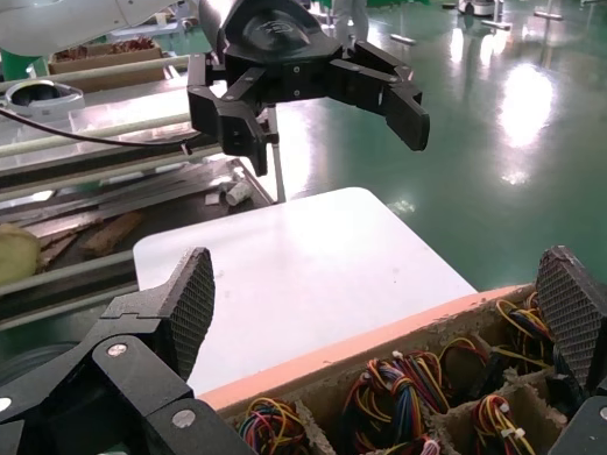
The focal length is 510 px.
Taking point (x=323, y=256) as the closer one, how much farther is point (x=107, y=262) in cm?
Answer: ~34 cm.
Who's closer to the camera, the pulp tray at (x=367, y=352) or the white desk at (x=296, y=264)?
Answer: The pulp tray.
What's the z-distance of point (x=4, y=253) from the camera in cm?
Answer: ~128 cm.
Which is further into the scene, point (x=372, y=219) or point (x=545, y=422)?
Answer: Point (x=372, y=219).
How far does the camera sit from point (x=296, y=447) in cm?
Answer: ~41 cm.
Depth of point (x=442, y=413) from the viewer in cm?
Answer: ~43 cm.
